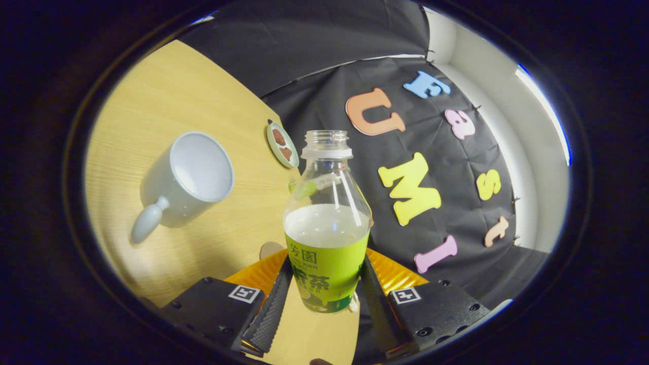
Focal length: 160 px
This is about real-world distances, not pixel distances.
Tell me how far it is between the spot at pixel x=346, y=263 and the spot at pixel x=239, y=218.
It comes to 253mm.
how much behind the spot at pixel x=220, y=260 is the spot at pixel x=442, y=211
513mm behind.
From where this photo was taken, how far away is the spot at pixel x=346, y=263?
It's roughly 99mm from the lens.
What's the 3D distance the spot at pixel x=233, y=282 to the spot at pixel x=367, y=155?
The distance is about 753mm.
